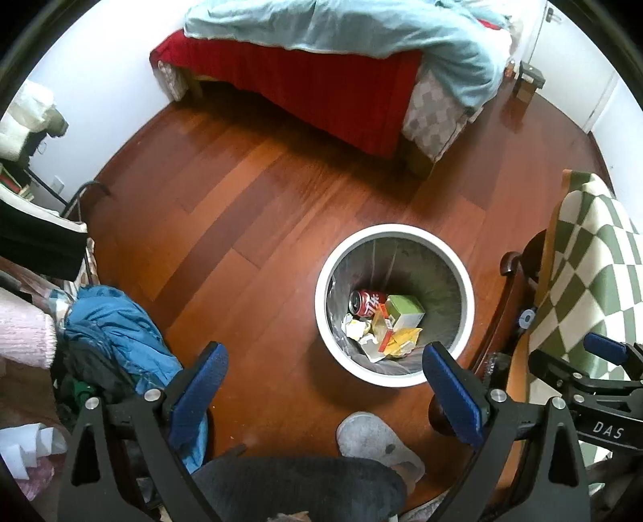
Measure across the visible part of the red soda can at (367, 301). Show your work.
True size ≈ 6.8 cm
Edges: (364, 320), (369, 290)
Size in pixels = sqrt((369 - 364)^2 + (320 - 290)^2) = 30 px
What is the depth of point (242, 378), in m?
0.57
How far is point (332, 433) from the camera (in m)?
0.51
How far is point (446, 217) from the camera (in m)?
0.69
